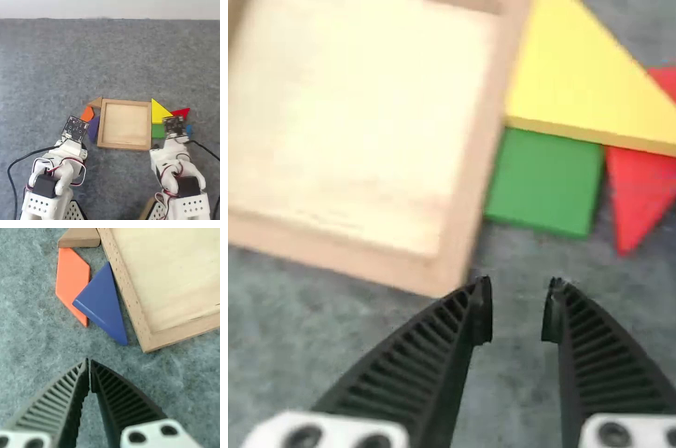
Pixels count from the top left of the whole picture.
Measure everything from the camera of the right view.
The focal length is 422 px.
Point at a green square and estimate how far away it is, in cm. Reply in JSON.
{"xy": [545, 180], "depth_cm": 14.8}
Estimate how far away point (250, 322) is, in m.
0.150
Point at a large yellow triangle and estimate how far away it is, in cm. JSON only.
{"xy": [587, 78], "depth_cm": 15.6}
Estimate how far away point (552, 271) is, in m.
0.149
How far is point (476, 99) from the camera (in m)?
0.158
